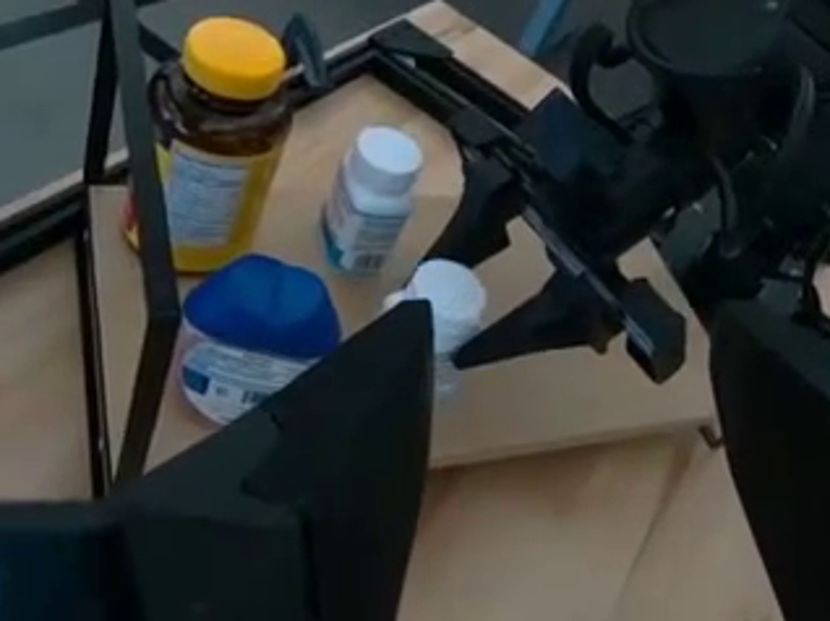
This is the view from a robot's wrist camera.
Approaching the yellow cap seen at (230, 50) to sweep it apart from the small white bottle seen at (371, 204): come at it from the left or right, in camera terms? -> right
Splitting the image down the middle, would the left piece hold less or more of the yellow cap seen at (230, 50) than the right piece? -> more
